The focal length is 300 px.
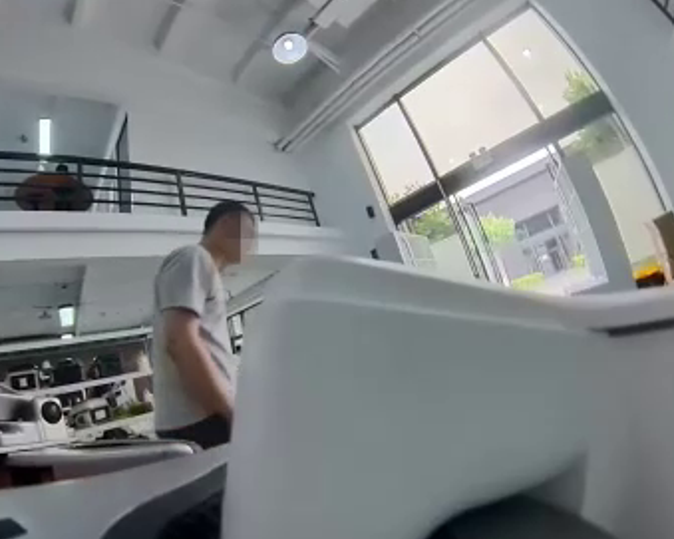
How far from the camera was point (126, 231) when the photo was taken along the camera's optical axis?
2420 millimetres

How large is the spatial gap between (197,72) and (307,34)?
1833mm

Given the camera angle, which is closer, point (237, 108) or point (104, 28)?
point (104, 28)

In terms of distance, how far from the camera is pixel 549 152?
3.21 m

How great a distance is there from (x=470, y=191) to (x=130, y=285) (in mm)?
4546

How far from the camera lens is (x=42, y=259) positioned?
5.983 ft

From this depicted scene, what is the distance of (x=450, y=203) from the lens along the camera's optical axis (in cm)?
392.9

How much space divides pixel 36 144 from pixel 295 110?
4.28 meters

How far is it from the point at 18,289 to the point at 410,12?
6.13m

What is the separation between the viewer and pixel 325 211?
4714 millimetres

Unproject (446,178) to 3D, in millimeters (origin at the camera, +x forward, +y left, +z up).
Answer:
(3929, -1487, 1225)

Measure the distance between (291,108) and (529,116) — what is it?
369.6 centimetres

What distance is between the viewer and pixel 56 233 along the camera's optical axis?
1935 mm

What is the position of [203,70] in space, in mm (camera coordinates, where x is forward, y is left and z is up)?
(3868, 1963, 3126)

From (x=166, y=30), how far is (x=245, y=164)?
7.375ft

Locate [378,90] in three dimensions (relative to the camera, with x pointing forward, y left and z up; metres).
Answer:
(4.072, -0.666, 2.612)

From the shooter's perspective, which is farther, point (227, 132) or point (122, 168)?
point (227, 132)

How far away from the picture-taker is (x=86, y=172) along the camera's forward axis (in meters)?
2.60

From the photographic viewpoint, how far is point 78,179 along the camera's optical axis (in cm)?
227.7

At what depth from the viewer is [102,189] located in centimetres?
248.7
